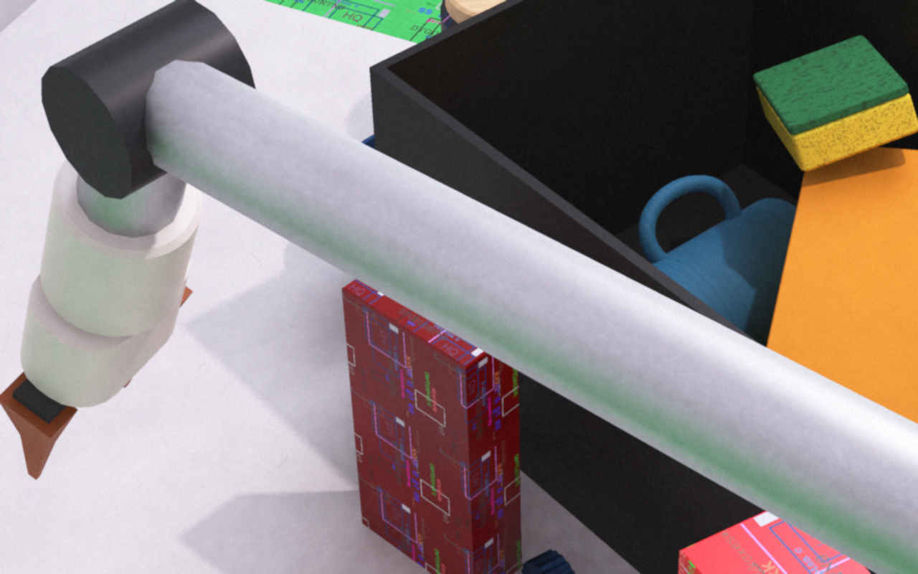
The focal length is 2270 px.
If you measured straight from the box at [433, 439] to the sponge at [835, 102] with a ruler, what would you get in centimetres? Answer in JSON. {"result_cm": 29}
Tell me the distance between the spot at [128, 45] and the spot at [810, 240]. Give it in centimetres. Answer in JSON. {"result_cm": 45}
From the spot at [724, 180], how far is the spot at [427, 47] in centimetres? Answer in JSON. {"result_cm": 32}
